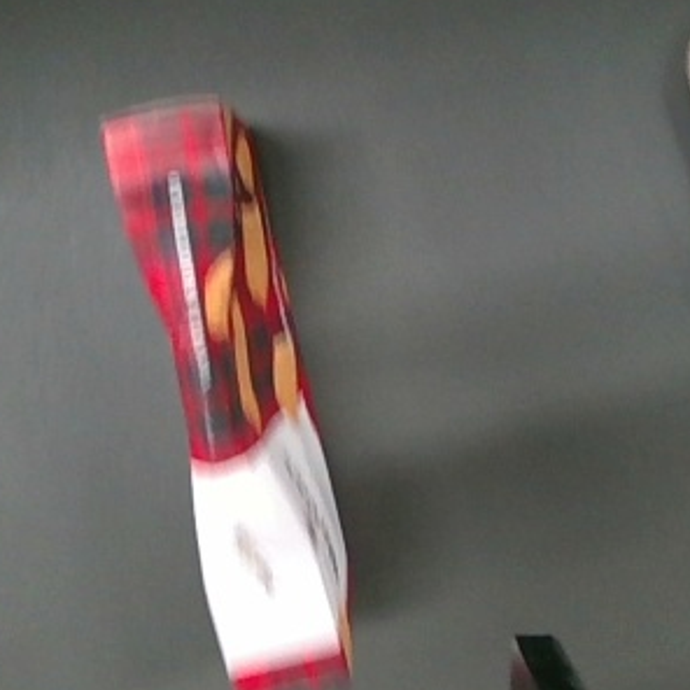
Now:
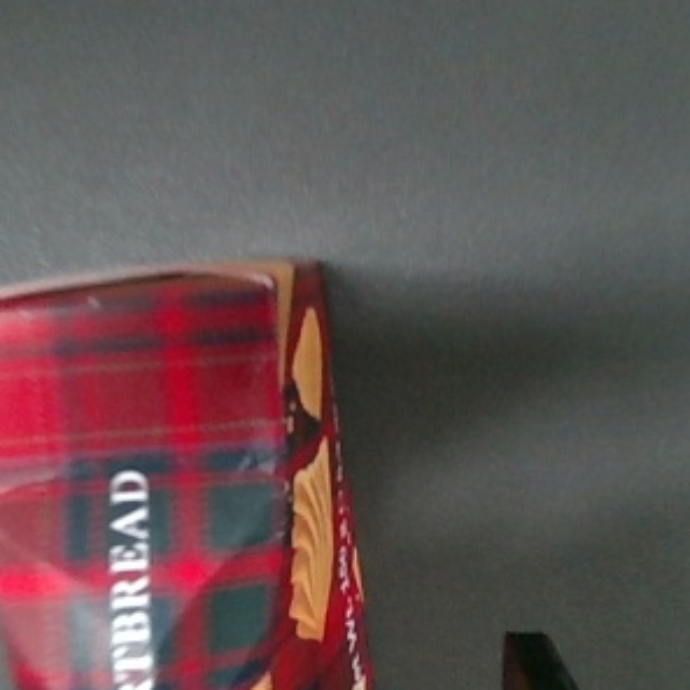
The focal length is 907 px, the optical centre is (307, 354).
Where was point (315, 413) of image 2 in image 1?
[249, 188]
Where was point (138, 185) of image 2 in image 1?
[147, 89]
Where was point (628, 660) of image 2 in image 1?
[431, 322]
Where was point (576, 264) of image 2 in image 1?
[384, 111]
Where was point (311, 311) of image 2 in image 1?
[242, 140]
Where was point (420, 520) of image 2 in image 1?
[314, 256]
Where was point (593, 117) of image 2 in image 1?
[385, 31]
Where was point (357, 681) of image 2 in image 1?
[285, 332]
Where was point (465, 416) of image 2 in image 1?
[332, 198]
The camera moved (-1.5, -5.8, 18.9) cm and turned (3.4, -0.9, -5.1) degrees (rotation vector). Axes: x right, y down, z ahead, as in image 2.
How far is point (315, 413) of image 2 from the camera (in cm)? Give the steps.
Match in image 1: (249, 188)
Lens distortion: small
Corrected for the turn = (249, 188) rotated by (-3.4, 0.9, 5.1) degrees = (276, 239)
Disparity in y = 239 - 413 = -174 px
Pixels from centre = 239 - 354 = -115 px
Depth = (focal length * move down - pixels from centre * move ahead) / disparity = (907 * (-5.8) - (-115) * 18.9) / (-174) = (-5260.6 - (-2173.5)) / (-174) = -3087.1 / (-174) = 17.7 cm
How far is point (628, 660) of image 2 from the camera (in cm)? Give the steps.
Match in image 1: (431, 322)
Lens distortion: small
Corrected for the turn = (431, 322) rotated by (-3.4, 0.9, 5.1) degrees = (445, 388)
Disparity in y = 388 - 660 = -272 px
Pixels from centre = 388 - 354 = 34 px
Depth = (focal length * move down - pixels from centre * move ahead) / disparity = (907 * (-5.8) - 34 * 18.9) / (-272) = (-5260.6 - 642.6) / (-272) = -5903.2 / (-272) = 21.7 cm
